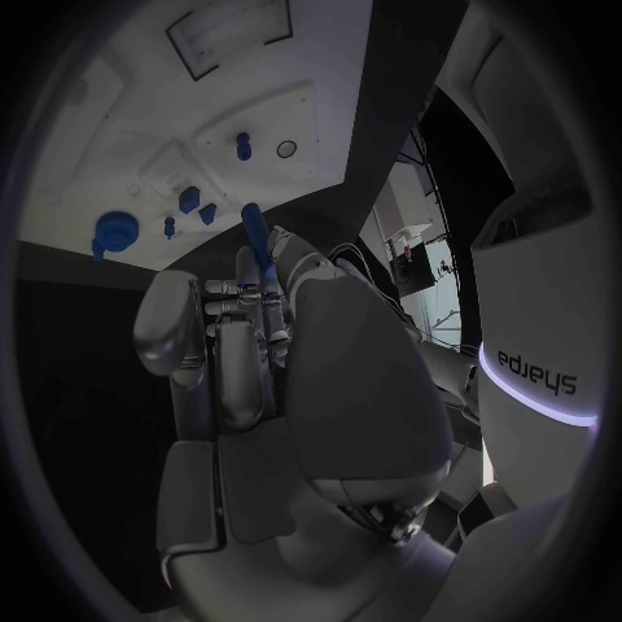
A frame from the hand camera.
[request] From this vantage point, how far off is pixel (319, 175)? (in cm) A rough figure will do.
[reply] It's roughly 22 cm from the lens.
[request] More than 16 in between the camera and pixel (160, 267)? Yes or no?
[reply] no
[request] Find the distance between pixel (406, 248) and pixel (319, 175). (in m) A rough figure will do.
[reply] 1.57 m
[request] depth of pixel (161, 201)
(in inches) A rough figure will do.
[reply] Estimated at 6 in.
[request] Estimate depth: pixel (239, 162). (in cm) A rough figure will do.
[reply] About 15 cm.
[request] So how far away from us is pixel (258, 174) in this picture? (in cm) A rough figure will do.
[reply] It's roughly 18 cm from the lens.
